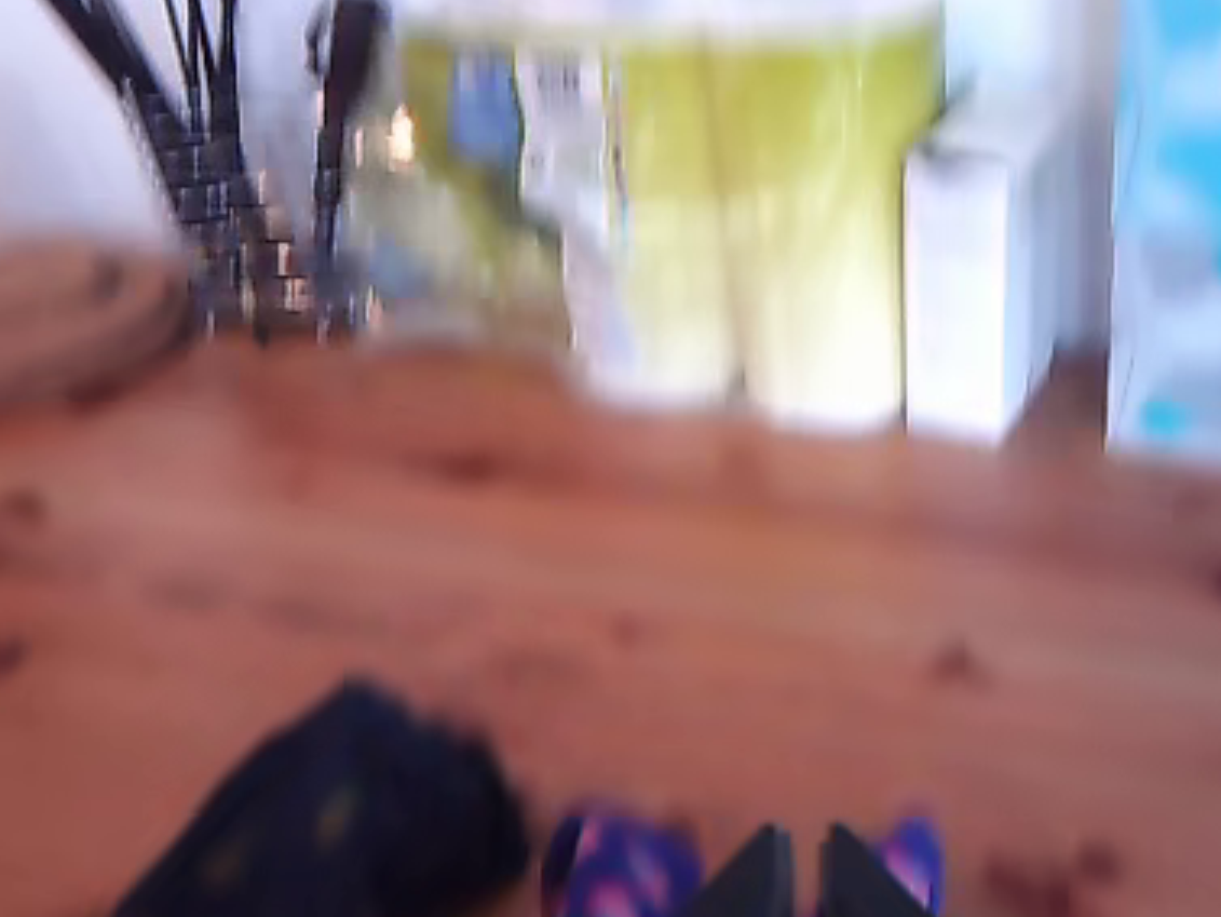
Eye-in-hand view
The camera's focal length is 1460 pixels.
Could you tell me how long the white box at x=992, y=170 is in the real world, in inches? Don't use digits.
seven inches
